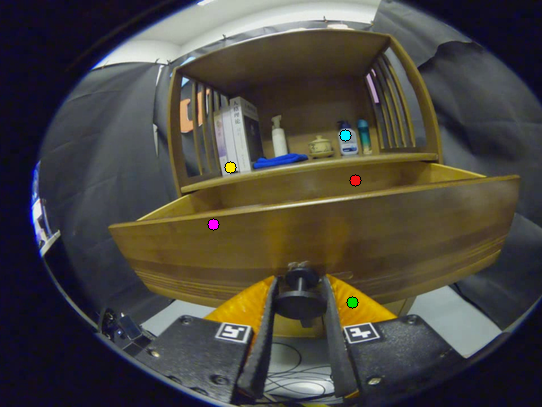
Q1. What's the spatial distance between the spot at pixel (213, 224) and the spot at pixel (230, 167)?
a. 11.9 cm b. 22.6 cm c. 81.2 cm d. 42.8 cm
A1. d

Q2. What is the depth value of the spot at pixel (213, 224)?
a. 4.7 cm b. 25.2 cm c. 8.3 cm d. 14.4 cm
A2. d

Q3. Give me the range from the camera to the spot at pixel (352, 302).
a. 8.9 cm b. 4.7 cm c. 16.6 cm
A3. a

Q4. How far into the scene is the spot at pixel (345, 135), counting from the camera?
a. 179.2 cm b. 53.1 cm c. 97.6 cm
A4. b

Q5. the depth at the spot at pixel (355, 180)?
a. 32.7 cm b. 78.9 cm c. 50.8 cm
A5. a

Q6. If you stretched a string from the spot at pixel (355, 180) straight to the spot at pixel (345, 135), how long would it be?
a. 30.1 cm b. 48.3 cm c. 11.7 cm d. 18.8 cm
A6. a

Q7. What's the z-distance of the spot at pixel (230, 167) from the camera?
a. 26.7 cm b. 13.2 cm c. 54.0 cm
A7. c

